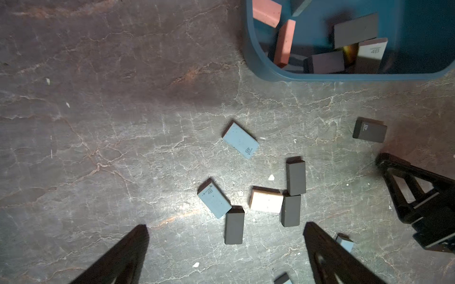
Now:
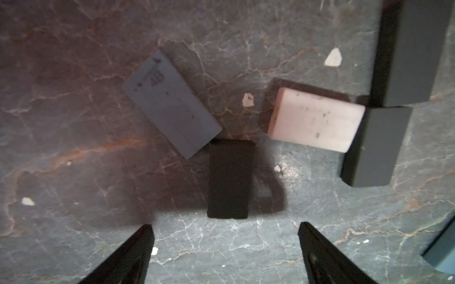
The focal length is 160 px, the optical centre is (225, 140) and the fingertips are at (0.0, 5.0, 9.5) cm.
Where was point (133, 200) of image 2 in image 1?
[191, 238]
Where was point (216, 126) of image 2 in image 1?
[229, 206]
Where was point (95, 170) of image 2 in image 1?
[177, 225]
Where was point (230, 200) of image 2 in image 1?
[235, 236]
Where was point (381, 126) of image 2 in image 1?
[290, 202]
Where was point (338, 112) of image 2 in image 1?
[274, 198]
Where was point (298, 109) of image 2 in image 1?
[259, 198]
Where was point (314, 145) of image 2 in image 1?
[267, 211]
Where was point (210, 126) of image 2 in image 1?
[227, 206]
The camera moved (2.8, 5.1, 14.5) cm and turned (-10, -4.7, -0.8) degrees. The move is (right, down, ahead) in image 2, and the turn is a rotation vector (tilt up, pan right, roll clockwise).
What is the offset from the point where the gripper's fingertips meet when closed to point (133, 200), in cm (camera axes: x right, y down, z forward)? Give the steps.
Match in image 1: (191, 238)
Lens distortion: small
Without the rotation = (191, 238) rotated by (10, 4.7, 0.8) degrees = (206, 202)
Shift in x = 206 - 133 = 73 px
Pixels from centre = 206 - 225 = -19 px
Depth = (focal length * move right - pixels from centre * move ahead) / shift = (160 * 2.8 - (-19) * 14.5) / 73 = (448 - (-275.5)) / 73 = 723.5 / 73 = 9.9 cm
Right of the camera ~ -5.7 cm
Down from the camera ~ 3.5 cm
Offset = (right, down, depth) - fingertips = (-5.7, 3.5, 9.9) - (0.0, 5.0, 9.5) = (-5.7, -1.5, 0.4) cm
Between the fingers? no
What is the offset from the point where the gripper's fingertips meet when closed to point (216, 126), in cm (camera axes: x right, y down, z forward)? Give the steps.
Match in image 1: (229, 206)
Lens distortion: small, but non-square pixels can throw off triangulation
Depth ~ 8.0 cm
Right of the camera = (x - centre x) * depth / focal length = (216 - 225) * 8.0 / 160 = -0.5 cm
Down from the camera = (y - centre y) * depth / focal length = (126 - 140) * 8.0 / 160 = -0.7 cm
Offset = (right, down, depth) - fingertips = (-0.5, -0.7, 8.0) - (0.0, 5.0, 9.5) = (-0.5, -5.7, -1.5) cm
Between the fingers? no
